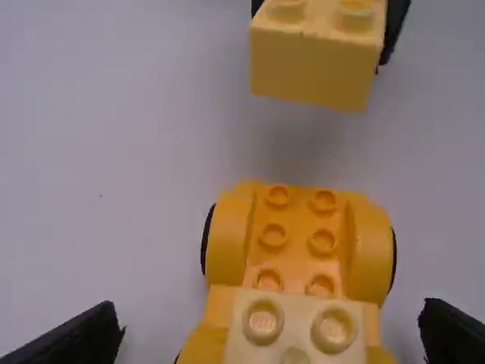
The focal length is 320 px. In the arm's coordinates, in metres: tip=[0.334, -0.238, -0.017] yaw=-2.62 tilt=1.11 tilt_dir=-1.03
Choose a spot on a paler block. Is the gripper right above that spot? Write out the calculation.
Paler block: pixel (295, 350)
Where the gripper would land: (271, 318)
Gap right in the picture ≈ 0.007 m
Gap up in the picture ≈ -0.012 m
Picture right, in the arm's axes = (cos(yaw), sin(yaw)) = (cos(-2.62), sin(-2.62)) = (-0.867, -0.498)
Picture up, in the arm's axes = (-sin(yaw), cos(yaw)) = (0.498, -0.867)
Move = gap right × picture right + gap up × picture up = 0.007 × (-0.867, -0.498) + (-0.012) × (0.498, -0.867) = (-0.012, 0.007) m
Goal = tip + move = (0.334, -0.238) + (-0.012, 0.007) = (0.322, -0.231) m
Distance to move = √((-0.012)² + 0.007²) = 0.014 m
Lined up (within 0.02 m)? 0.014 < 0.02, so yes
